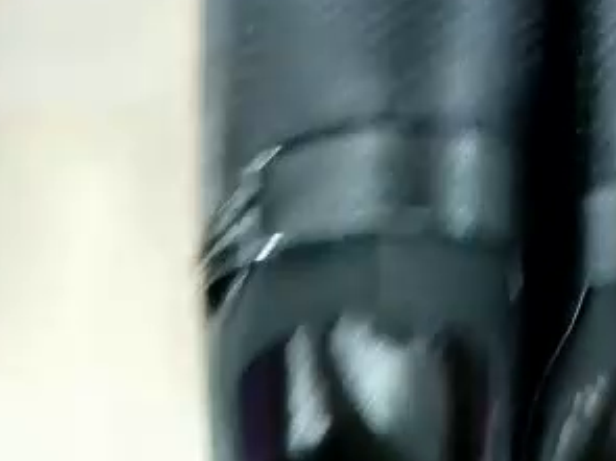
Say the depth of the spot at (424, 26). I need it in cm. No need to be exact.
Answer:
About 16 cm.
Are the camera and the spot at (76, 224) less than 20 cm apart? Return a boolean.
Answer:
False
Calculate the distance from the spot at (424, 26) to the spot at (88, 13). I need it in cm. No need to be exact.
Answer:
About 24 cm.
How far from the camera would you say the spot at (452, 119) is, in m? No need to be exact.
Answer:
About 0.15 m.
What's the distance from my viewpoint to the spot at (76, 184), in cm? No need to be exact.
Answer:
About 35 cm.
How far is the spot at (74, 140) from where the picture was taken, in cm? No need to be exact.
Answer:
About 35 cm.
